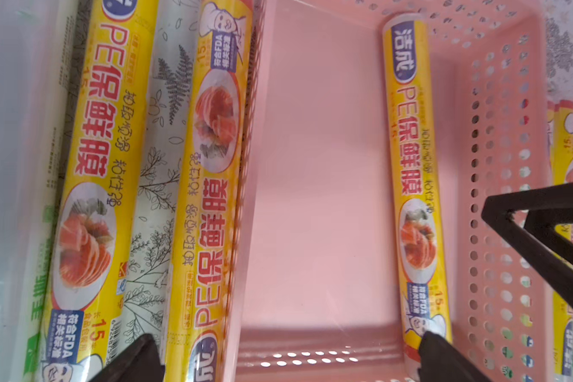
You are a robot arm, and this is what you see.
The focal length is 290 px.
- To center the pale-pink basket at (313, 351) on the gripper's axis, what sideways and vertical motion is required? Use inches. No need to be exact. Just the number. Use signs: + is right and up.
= 1, -5
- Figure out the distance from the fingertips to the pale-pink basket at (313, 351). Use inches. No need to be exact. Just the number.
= 7
